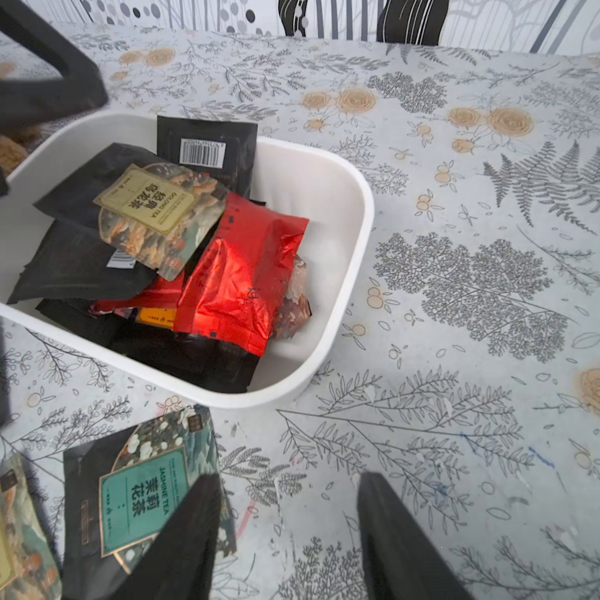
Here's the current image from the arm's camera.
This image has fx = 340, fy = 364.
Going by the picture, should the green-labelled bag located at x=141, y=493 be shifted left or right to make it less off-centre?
Right
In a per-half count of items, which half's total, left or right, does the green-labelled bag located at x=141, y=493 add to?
Left
